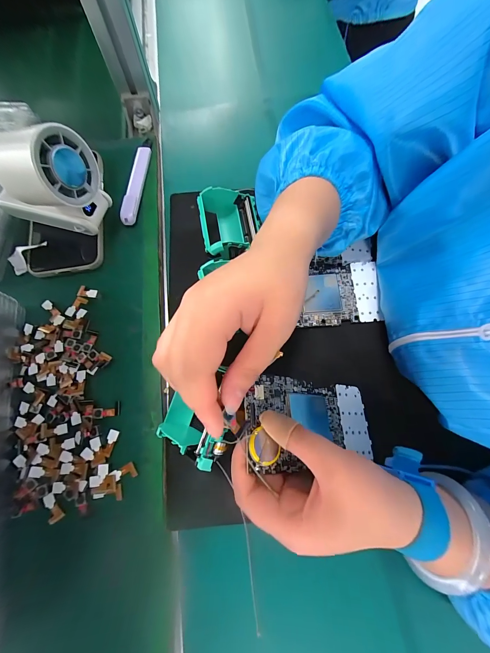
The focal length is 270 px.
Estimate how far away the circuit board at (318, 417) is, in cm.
21.5
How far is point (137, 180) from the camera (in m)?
0.317
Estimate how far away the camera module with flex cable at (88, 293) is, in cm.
27.9
